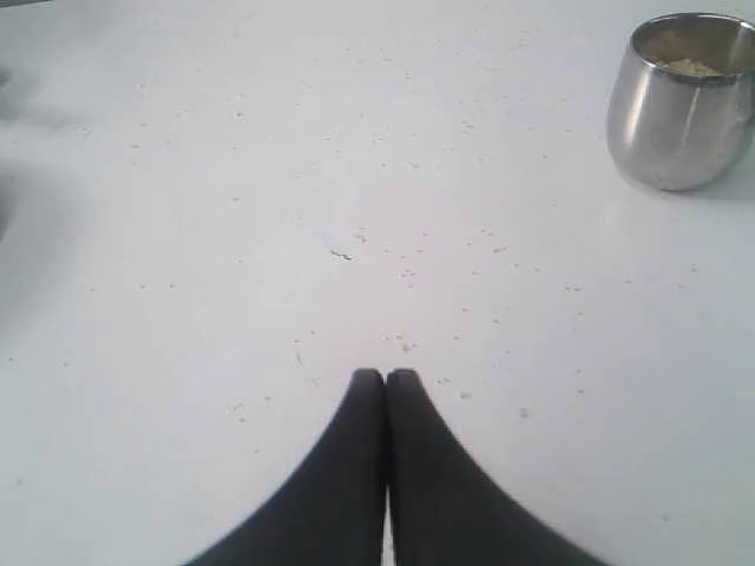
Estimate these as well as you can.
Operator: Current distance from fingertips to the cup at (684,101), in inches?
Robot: Around 9.5 inches.
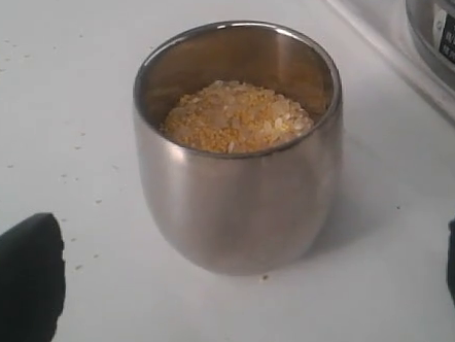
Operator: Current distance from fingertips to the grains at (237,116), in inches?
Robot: Around 3.0 inches.
